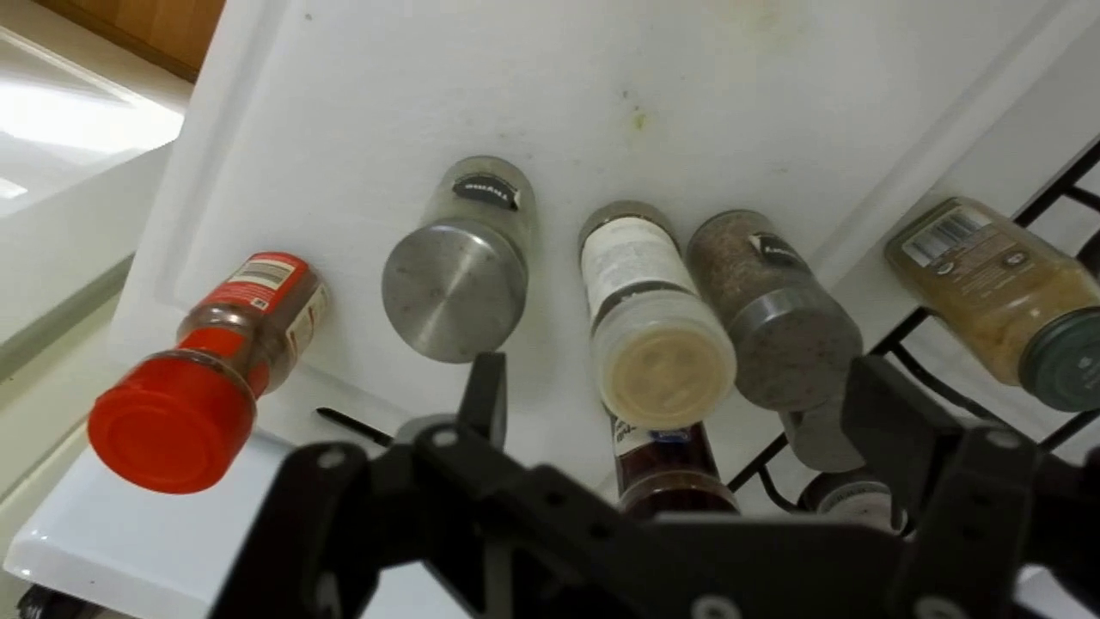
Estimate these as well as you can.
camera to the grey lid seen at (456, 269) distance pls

19.1 cm

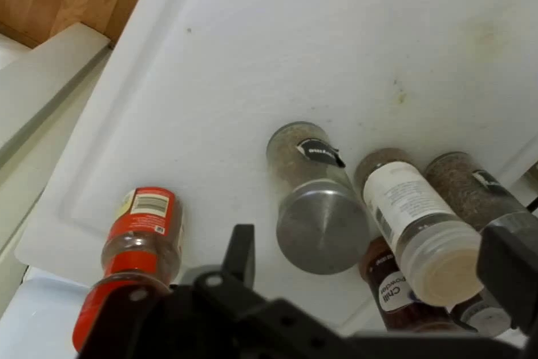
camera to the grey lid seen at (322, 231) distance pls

19.5 cm

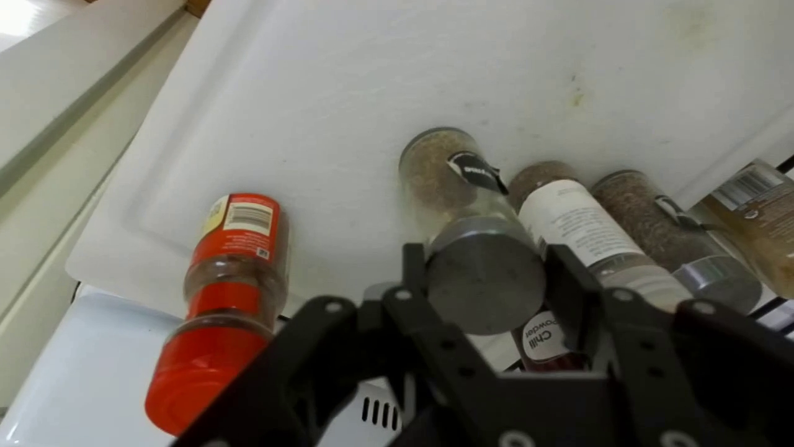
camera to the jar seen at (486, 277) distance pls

15.8 cm

